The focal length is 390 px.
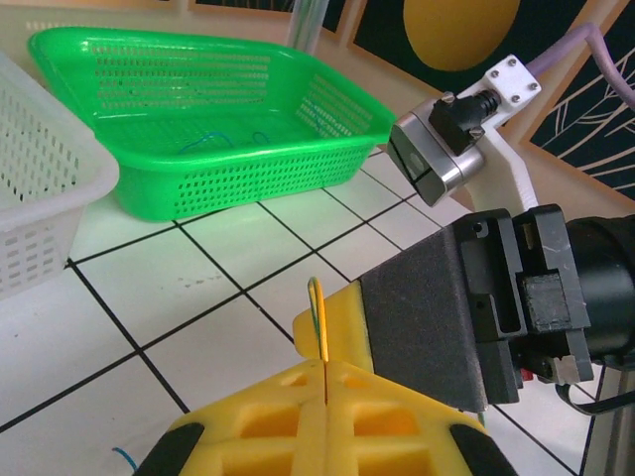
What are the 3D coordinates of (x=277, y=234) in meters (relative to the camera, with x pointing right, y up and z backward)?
(-0.041, 0.006, -0.421)

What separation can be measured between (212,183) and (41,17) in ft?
1.020

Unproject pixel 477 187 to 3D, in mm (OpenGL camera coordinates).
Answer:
(75, 24, -180)

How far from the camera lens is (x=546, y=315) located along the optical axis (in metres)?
0.126

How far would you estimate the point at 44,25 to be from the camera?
45.3 centimetres

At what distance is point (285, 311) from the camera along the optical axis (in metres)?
0.348

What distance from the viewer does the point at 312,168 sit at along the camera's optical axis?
441 mm

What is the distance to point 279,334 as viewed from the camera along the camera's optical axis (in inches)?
12.95

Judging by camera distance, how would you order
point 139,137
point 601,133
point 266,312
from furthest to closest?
1. point 601,133
2. point 139,137
3. point 266,312

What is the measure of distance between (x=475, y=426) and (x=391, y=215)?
0.464 meters

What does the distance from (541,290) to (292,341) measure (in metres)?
0.231

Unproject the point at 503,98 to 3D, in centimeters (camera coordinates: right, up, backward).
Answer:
(7.8, 5.9, -16.1)

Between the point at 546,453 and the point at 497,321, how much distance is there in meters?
0.279

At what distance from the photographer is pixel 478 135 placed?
0.161 metres

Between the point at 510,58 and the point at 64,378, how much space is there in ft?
1.017

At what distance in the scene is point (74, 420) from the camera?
23.8 centimetres

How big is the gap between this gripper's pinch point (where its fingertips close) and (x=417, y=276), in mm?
52

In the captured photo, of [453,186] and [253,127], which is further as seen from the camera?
[253,127]

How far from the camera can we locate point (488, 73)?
162 millimetres

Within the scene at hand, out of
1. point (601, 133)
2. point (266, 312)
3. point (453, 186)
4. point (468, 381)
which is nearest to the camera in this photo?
point (468, 381)

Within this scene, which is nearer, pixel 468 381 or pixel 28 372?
pixel 468 381

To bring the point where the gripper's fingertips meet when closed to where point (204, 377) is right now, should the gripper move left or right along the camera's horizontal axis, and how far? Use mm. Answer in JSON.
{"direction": "left", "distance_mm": 82}

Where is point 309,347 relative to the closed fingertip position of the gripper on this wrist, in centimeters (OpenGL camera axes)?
(-0.4, -0.6, -5.3)

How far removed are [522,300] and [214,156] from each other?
0.851ft

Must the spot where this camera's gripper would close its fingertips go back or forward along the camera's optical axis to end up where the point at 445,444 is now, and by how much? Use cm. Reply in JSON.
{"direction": "back", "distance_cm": 3.5}

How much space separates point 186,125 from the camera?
1.695 feet

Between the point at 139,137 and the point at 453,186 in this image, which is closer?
the point at 453,186
